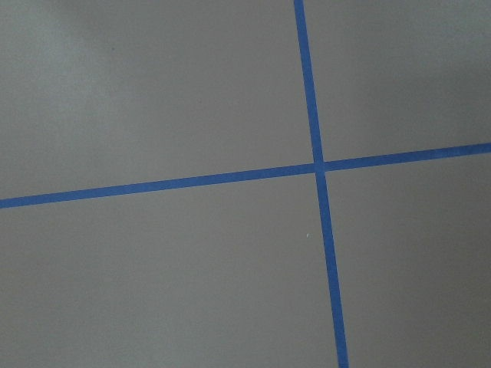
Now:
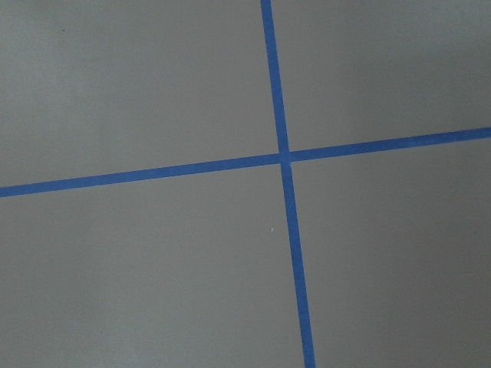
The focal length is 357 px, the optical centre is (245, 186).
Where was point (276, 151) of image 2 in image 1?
[311, 161]
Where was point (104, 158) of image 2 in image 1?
[148, 166]
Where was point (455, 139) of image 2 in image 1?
[478, 151]
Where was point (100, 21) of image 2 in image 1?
[145, 38]
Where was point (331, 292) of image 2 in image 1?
[363, 295]
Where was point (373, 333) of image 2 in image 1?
[404, 334]
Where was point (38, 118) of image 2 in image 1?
[85, 128]
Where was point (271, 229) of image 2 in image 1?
[307, 235]
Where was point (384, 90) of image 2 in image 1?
[412, 106]
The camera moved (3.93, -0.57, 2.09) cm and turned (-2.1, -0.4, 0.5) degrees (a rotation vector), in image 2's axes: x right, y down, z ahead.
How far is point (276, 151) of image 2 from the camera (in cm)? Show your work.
Same point in image 1: (311, 161)
Lens distortion: small
Corrected for the turn = (311, 161) rotated by (2.1, 0.4, -0.5) degrees = (314, 147)
Parallax in x = 314 - 276 = 38 px
Pixels from centre = 314 - 245 = 69 px
Depth = (focal length * move right - pixels from centre * move ahead) / parallax = (357 * 3.93 - 69 * 2.09) / 38 = (1403.01 - 144.21) / 38 = 1258.8 / 38 = 33.1 cm
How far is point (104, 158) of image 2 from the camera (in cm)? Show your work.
Same point in image 1: (148, 166)
Lens distortion: small
Corrected for the turn = (148, 166) rotated by (2.1, 0.4, -0.5) degrees = (150, 154)
Parallax in x = 150 - 104 = 46 px
Pixels from centre = 150 - 245 = -95 px
Depth = (focal length * move right - pixels from centre * move ahead) / parallax = (357 * 3.93 - (-95) * 2.09) / 46 = (1403.01 - (-198.55)) / 46 = 1601.56 / 46 = 34.8 cm
